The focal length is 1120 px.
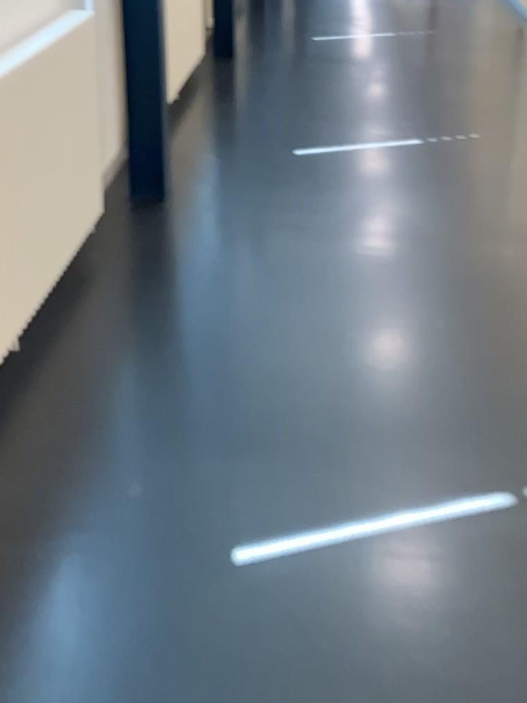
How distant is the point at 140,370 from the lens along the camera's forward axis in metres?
3.22

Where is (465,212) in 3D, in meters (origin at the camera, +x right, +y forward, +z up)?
(0.81, 4.44, 0.55)

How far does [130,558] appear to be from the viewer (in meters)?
2.42

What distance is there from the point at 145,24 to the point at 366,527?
99.4 inches

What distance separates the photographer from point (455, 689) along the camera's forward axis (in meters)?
2.07

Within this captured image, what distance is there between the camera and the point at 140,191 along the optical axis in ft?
15.1

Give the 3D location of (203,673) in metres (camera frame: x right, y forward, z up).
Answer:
(-0.11, 2.10, -0.58)

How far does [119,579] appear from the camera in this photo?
2353 mm

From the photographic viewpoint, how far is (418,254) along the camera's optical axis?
160 inches

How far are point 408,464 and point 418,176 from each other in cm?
236

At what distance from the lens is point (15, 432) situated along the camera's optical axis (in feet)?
9.43

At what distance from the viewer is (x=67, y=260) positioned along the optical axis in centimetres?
388

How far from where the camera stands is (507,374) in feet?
10.5

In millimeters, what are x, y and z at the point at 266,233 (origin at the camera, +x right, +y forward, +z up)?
(12, 4259, 449)
